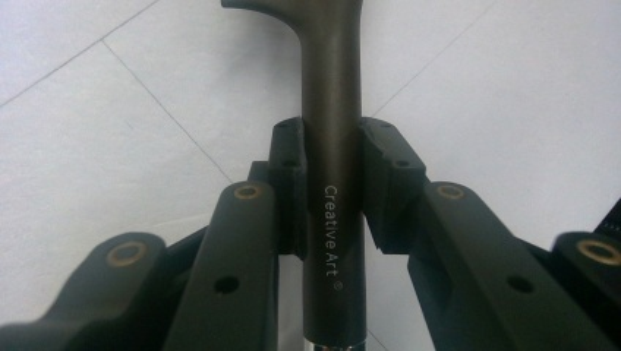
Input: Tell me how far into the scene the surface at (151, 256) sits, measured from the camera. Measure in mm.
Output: About 61 mm.
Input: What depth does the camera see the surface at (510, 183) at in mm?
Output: About 143 mm.
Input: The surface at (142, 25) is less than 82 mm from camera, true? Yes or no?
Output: No.
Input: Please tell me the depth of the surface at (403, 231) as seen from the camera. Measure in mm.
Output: About 85 mm.
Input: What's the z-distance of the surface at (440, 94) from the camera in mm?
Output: About 142 mm.
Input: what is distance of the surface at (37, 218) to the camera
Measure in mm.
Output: About 112 mm.
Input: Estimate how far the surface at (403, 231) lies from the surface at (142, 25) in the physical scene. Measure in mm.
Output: About 124 mm.
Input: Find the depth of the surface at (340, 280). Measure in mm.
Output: About 91 mm.
